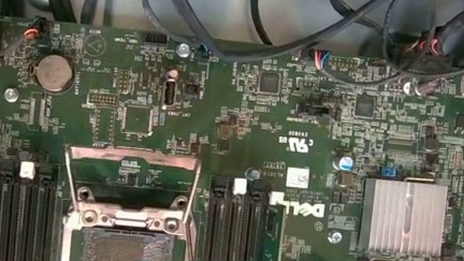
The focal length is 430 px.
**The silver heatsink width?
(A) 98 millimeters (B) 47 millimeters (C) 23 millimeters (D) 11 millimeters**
B

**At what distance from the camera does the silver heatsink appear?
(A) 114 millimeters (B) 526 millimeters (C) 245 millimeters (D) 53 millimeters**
C

